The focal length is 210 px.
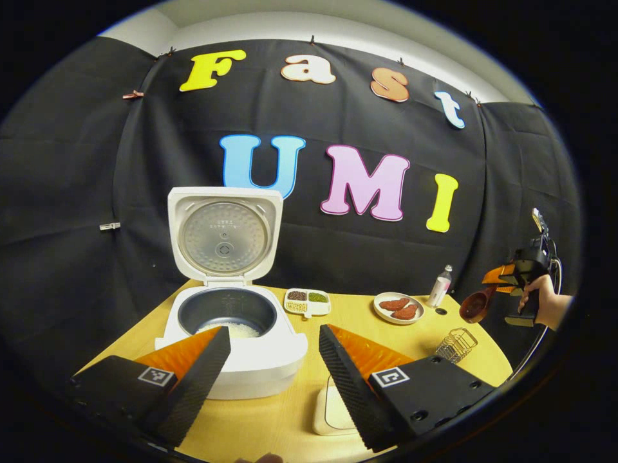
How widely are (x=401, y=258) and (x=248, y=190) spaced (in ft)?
2.36

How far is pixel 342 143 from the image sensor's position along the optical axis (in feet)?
2.40

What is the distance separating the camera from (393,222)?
2.630 feet

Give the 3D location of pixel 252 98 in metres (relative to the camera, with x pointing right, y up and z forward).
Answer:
(-0.200, 0.627, 0.654)

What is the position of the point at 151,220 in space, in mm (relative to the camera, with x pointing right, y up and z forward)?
(-682, 60, 709)

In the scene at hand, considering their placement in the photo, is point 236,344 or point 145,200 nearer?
point 236,344

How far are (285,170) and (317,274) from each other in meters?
0.49

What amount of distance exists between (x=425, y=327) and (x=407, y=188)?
603mm

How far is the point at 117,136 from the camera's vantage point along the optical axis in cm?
50.8

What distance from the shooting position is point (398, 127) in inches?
28.35

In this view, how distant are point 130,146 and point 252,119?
0.58 m

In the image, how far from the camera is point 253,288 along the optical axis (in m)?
0.47

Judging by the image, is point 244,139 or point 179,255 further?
point 244,139

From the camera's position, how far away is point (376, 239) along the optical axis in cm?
80.9

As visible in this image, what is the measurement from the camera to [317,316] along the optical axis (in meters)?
0.61

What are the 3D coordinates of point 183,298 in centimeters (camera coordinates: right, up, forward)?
(-27.0, -17.0, 36.8)

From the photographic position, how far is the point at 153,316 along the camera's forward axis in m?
0.43

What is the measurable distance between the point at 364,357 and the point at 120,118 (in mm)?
1148

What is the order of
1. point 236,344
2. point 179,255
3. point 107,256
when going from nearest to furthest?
1. point 236,344
2. point 179,255
3. point 107,256

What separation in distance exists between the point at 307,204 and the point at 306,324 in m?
0.48

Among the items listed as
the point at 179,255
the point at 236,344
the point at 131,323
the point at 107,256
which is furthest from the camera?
the point at 131,323

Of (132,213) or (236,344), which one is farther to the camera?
(132,213)

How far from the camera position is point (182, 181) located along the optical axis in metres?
0.71
